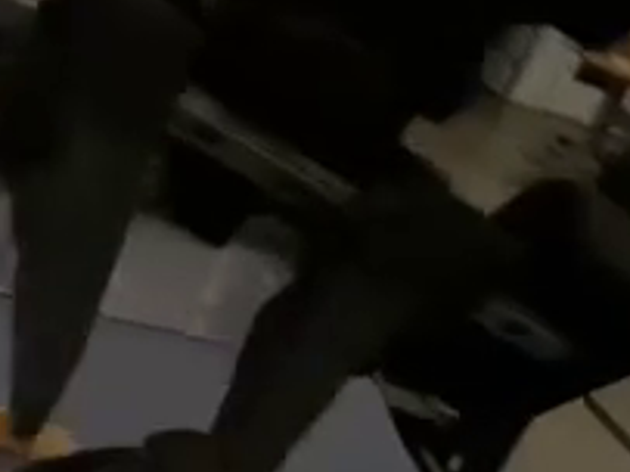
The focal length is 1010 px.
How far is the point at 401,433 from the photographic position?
0.47 meters

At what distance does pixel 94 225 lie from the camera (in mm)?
176

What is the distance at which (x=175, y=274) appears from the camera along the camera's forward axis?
527mm

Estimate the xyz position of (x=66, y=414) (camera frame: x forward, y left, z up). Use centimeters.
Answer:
(36.8, 9.3, -6.7)

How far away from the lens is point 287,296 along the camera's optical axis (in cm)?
20.3

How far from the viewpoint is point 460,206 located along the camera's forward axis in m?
0.21

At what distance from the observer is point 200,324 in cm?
48.8

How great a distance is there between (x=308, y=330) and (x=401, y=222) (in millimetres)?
28

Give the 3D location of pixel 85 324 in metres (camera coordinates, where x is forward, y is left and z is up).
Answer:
(0.172, 0.040, -0.015)

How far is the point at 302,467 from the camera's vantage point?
40.2 cm

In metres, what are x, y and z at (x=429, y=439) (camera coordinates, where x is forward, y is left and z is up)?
(0.472, -0.051, -0.093)

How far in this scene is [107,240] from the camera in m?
0.18

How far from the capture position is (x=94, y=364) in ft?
1.36

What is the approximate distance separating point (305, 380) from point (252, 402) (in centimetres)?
1.1
